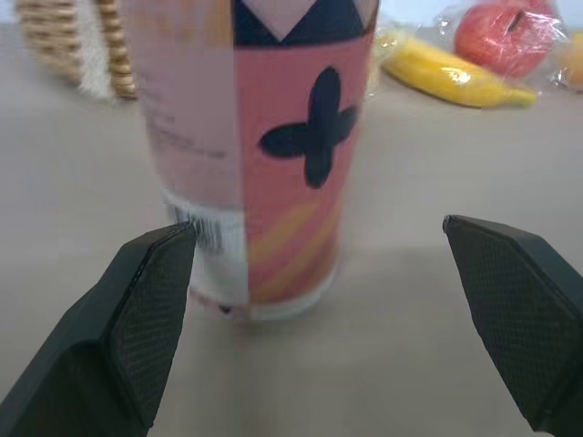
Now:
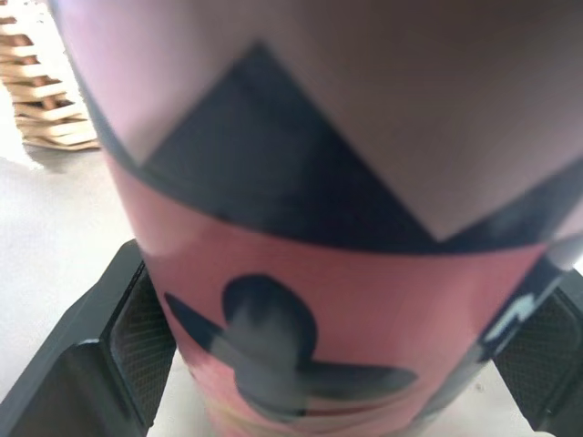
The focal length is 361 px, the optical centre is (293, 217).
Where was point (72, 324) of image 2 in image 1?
on the gripper
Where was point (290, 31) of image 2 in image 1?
out of view
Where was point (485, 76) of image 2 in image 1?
out of view
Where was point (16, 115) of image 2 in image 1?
[108, 70]
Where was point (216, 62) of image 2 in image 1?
out of view
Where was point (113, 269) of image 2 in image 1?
on the gripper
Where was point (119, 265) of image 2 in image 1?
on the gripper
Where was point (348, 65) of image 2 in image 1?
out of view
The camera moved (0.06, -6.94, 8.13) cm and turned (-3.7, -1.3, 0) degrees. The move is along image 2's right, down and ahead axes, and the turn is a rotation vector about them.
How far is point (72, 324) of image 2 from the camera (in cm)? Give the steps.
Match in image 1: it moves with the camera, so can't triangulate
Estimated depth ≈ 5.6 cm
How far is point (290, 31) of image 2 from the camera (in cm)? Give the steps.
Match in image 1: out of view, so can't triangulate
Estimated depth ≈ 3.1 cm
